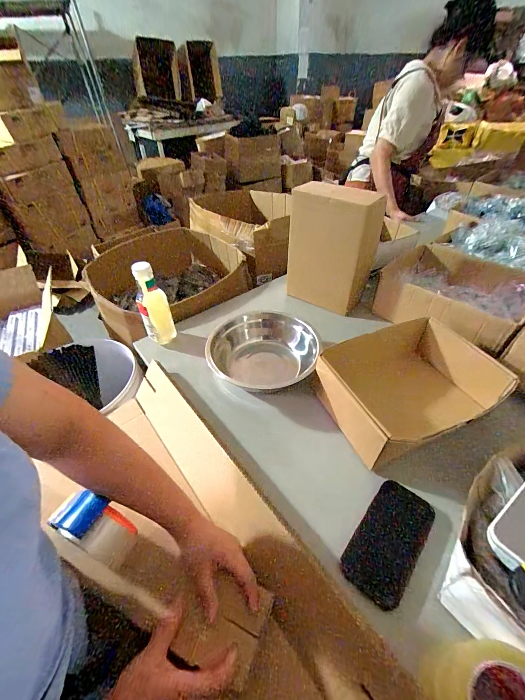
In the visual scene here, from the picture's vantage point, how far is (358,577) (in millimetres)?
405

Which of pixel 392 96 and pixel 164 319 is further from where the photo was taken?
pixel 392 96

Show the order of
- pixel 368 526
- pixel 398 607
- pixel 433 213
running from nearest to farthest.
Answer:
pixel 398 607, pixel 368 526, pixel 433 213

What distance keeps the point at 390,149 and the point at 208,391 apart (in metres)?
1.418

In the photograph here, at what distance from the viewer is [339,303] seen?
121.7cm

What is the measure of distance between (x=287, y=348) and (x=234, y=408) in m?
0.203

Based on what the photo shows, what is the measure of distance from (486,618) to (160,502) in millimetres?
405

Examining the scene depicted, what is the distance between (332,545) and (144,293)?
2.028ft

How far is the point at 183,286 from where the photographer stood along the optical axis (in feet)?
4.212

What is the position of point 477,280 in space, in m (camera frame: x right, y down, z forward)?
(0.600, -0.193, 0.840)

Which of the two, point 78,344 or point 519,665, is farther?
point 78,344

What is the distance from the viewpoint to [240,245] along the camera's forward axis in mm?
1107

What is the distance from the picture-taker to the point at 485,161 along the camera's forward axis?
1.541m

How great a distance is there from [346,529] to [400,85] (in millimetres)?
1649

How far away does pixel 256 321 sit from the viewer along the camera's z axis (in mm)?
766

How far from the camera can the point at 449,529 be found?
45.7cm

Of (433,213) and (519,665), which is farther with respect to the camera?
(433,213)

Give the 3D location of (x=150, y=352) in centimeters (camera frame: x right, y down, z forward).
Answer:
(-28.2, 0.7, 76.0)

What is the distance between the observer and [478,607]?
0.336m

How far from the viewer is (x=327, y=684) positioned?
0.354 metres

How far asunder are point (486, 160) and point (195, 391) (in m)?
1.891

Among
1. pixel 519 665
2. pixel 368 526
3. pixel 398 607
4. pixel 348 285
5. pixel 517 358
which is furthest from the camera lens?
pixel 348 285

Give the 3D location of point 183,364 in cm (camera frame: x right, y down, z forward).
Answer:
(-19.0, 3.5, 72.3)
